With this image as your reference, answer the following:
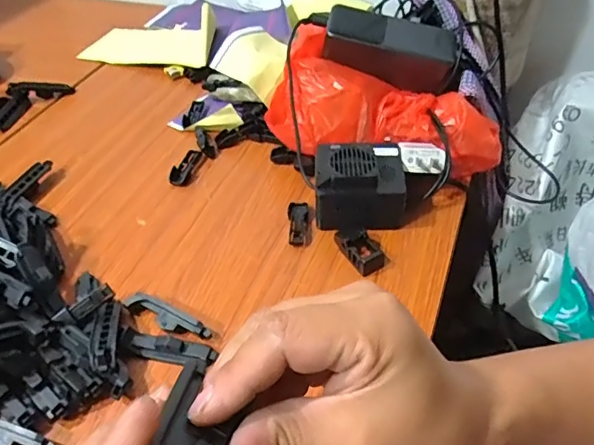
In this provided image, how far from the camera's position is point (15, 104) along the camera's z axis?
61.3 cm

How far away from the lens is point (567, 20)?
0.579 meters

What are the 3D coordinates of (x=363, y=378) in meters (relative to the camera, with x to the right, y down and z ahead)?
(0.022, 0.052, 0.167)

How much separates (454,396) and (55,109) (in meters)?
0.598

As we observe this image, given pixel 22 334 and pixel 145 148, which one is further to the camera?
pixel 145 148

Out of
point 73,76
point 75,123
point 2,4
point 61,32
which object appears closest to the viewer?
point 75,123

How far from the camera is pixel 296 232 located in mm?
447

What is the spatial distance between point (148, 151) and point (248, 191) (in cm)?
13.4

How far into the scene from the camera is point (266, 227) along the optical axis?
1.479ft

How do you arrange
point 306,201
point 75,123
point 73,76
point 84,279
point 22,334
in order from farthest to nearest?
point 73,76 → point 75,123 → point 306,201 → point 84,279 → point 22,334

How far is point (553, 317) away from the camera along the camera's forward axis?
55.5 centimetres

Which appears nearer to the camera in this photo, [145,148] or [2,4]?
[145,148]

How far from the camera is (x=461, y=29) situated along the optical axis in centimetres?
52.6

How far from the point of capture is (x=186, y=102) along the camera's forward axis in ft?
1.977

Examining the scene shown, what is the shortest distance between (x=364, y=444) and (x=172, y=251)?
12.11 inches

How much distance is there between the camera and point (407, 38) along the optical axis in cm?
49.2

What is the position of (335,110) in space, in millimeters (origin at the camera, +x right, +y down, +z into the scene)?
(37, -108, 481)

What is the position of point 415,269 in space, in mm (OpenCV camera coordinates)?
(97, 39, 410)

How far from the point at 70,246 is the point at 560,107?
1.798 ft

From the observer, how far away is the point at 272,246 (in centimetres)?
43.5

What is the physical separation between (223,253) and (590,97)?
449mm

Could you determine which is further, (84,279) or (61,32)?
(61,32)

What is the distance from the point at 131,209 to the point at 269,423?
1.176 ft
